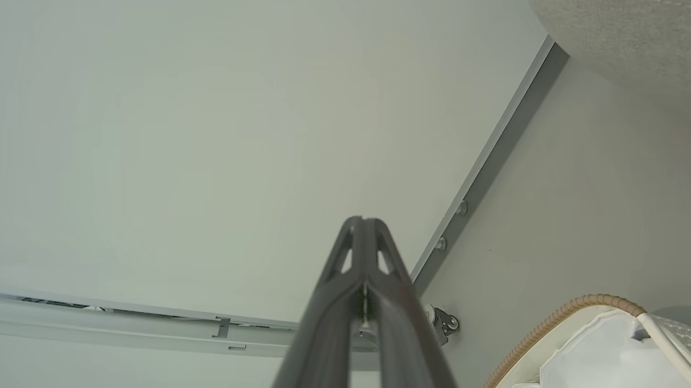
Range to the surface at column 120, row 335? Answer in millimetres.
Roughly 672 mm from the viewpoint.

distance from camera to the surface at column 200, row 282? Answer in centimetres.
Roughly 78.0 cm.

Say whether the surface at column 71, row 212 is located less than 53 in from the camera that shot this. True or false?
true

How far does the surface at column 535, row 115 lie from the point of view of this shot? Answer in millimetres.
It's 671 mm away.

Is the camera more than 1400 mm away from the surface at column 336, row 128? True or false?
false

